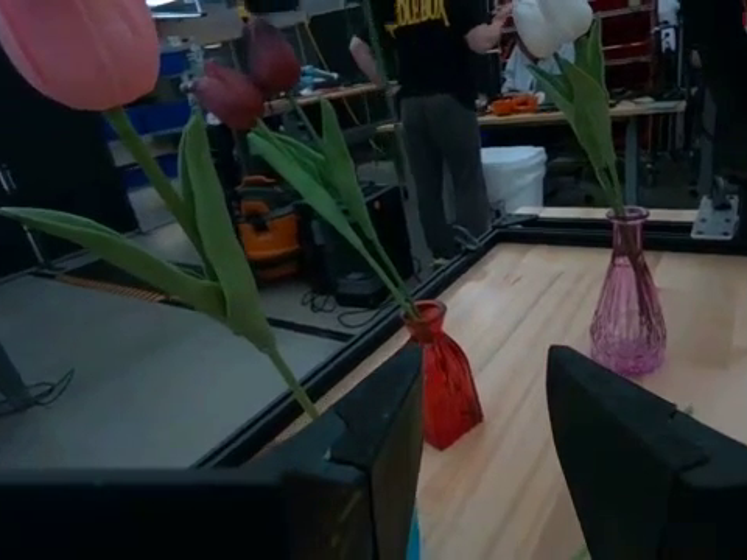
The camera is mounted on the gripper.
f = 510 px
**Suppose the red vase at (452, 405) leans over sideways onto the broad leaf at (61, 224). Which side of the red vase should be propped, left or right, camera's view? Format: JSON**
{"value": "left"}

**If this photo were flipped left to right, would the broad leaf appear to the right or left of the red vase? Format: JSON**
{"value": "right"}

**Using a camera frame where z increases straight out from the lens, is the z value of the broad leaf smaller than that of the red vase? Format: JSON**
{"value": "yes"}

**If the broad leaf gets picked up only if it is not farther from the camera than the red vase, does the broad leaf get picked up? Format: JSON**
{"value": "yes"}

